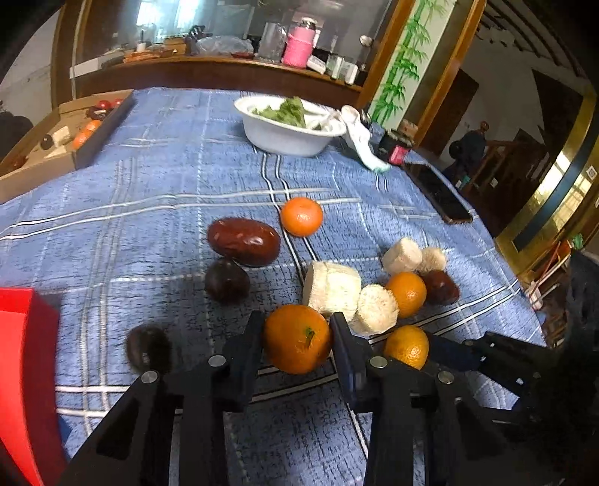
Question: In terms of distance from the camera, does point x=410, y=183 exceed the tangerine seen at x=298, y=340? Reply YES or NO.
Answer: YES

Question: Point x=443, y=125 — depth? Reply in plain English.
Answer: The camera sees point x=443, y=125 at a depth of 2.930 m.

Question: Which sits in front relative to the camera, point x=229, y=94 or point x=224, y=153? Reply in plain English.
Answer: Looking at point x=229, y=94 and point x=224, y=153, what sits nearer the lens is point x=224, y=153.

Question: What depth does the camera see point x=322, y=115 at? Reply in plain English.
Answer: The photo places point x=322, y=115 at a depth of 0.291 m.

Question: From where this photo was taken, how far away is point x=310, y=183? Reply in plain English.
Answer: Judging by eye, point x=310, y=183 is 0.243 m from the camera.

